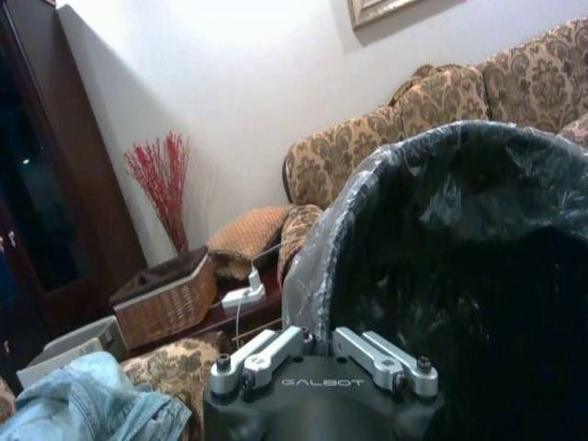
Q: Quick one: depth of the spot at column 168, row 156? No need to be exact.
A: 2.0 metres
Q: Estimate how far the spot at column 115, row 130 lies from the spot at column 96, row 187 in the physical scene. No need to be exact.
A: 0.4 metres
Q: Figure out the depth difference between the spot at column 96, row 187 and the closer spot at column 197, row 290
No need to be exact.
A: 0.4 metres
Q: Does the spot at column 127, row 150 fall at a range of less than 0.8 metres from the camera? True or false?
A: false
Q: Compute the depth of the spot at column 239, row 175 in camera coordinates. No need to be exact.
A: 2.1 metres
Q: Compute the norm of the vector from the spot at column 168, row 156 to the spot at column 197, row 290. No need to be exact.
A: 0.9 metres
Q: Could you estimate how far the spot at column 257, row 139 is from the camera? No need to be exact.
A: 2.1 metres
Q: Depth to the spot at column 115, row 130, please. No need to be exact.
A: 2.0 metres
